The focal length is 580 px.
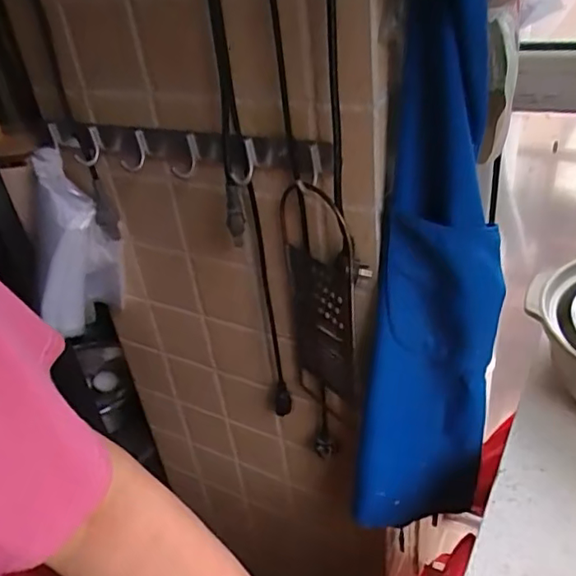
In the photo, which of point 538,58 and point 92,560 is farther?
point 538,58

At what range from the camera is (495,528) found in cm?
56.7

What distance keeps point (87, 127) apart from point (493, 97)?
0.461m

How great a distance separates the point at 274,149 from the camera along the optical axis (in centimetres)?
57.0

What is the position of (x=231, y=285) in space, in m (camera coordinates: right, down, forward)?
(-0.071, -0.003, 0.729)

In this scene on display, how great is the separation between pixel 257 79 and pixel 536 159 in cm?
132.9

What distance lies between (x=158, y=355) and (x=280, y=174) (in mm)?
439

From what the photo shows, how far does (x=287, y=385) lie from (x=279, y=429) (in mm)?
118

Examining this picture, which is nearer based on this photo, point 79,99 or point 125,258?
point 79,99

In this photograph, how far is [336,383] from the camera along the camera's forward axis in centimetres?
67.0

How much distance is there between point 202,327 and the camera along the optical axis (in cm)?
81.1

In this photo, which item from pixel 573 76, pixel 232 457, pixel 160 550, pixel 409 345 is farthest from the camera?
pixel 232 457

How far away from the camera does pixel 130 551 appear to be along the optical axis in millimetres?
335

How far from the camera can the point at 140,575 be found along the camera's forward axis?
0.332 metres

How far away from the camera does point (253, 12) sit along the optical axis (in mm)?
503

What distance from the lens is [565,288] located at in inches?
29.33

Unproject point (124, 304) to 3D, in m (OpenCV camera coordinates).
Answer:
(-0.245, 0.025, 0.863)

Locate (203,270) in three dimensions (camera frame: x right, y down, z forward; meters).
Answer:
(-0.109, -0.023, 0.742)

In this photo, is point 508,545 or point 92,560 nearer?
point 92,560

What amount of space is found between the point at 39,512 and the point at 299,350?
0.465m

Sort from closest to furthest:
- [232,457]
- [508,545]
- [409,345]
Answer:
1. [508,545]
2. [409,345]
3. [232,457]

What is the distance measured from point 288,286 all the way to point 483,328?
0.716 feet

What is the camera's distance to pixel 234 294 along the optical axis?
0.734m
